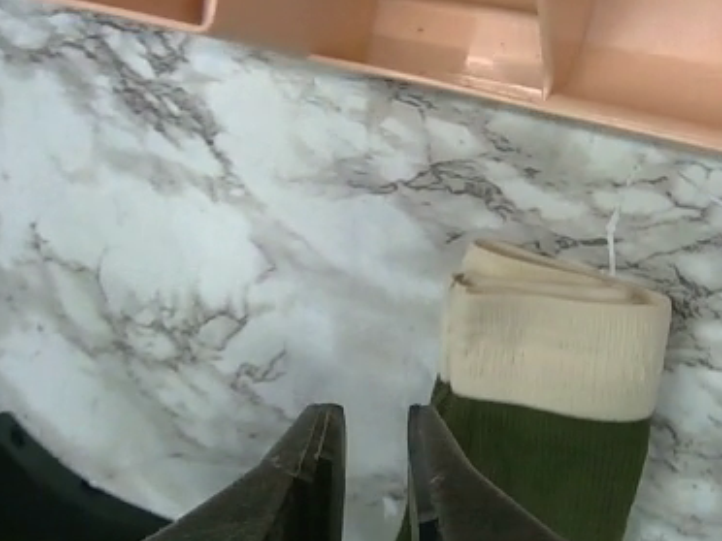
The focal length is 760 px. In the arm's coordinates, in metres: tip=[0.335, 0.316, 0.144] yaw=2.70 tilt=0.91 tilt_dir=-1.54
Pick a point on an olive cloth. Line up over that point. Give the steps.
Olive cloth: at (552, 346)
Spot straight below the gripper: (544, 361)
Offset right in the image ≈ 0.002 m
Offset up in the image ≈ 0.005 m
Image right, in the arm's axes = (cos(yaw), sin(yaw)) = (cos(2.70), sin(2.70)) = (-0.904, 0.427)
Image up, in the arm's axes = (-sin(yaw), cos(yaw)) = (-0.427, -0.904)
Move = offset right × image right + offset up × image up = 0.002 × (-0.904, 0.427) + 0.005 × (-0.427, -0.904) = (-0.004, -0.004) m
Goal = tip + move = (0.335, 0.316) + (-0.004, -0.004) = (0.331, 0.312) m
Length of the move = √((-0.004)² + (-0.004)²) = 0.006 m
Already lined up (within 0.02 m)? 0.006 < 0.02, so yes
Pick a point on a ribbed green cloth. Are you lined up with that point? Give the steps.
Ribbed green cloth: at (569, 468)
Spot straight below the gripper: (544, 361)
Offset right in the image ≈ 0.003 m
Offset up in the image ≈ -0.035 m
Image right, in the arm's axes = (cos(yaw), sin(yaw)) = (cos(2.70), sin(2.70)) = (-0.904, 0.427)
Image up, in the arm's axes = (-sin(yaw), cos(yaw)) = (-0.427, -0.904)
Move = offset right × image right + offset up × image up = 0.003 × (-0.904, 0.427) + (-0.035) × (-0.427, -0.904) = (0.012, 0.033) m
Goal = tip + move = (0.335, 0.316) + (0.012, 0.033) = (0.347, 0.349) m
Length of the move = √(0.012² + 0.033²) = 0.035 m
Lined up (within 0.02 m)? 0.035 ≥ 0.02, so no
